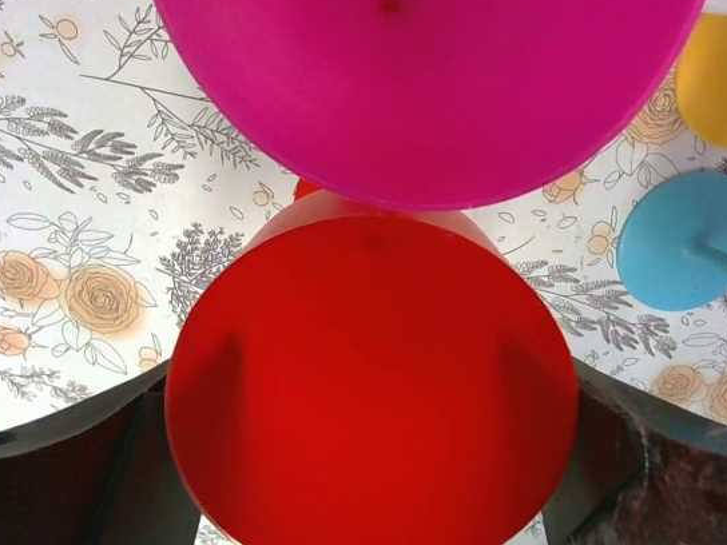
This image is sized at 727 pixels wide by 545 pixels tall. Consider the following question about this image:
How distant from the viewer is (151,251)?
0.261 meters

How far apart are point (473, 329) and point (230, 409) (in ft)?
0.163

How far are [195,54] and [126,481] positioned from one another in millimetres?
66

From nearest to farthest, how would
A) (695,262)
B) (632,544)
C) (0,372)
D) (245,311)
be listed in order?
(632,544) → (245,311) → (695,262) → (0,372)

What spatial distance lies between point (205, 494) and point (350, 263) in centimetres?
5.5

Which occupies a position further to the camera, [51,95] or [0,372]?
[0,372]

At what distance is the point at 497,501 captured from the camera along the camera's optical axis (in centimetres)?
10.7

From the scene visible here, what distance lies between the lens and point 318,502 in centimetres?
10.9

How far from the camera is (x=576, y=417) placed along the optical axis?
0.311ft

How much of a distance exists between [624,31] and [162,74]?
20.2cm

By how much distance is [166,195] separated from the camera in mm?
251

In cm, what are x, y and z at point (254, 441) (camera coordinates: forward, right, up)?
(10.5, -2.2, -3.4)

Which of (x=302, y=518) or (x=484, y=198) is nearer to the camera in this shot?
(x=484, y=198)

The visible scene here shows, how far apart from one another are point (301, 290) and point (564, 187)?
0.642ft

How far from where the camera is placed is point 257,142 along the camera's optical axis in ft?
0.264

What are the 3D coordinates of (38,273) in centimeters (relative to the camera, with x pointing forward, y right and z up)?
(26.4, -16.4, 0.0)

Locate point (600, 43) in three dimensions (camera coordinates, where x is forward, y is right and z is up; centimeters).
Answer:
(9.0, 4.2, 4.0)

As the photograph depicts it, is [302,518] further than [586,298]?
No

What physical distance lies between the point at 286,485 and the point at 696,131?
247 mm

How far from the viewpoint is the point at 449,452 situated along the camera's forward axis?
0.107m

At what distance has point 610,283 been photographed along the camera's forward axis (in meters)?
0.271

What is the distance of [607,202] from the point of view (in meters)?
0.255

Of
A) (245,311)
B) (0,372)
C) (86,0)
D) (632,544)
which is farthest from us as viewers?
(0,372)
